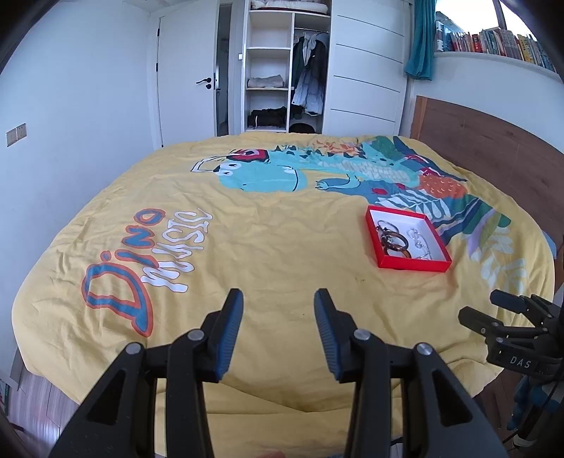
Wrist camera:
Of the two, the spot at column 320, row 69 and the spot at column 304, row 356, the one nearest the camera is the spot at column 304, row 356.
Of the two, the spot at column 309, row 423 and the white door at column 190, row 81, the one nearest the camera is the spot at column 309, row 423.
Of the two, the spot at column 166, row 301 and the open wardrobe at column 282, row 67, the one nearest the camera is the spot at column 166, row 301.
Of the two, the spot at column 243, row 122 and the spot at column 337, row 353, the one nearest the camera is the spot at column 337, row 353.
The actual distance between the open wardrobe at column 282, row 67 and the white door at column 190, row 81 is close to 0.89 metres.
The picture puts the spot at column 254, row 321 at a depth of 0.32 metres.
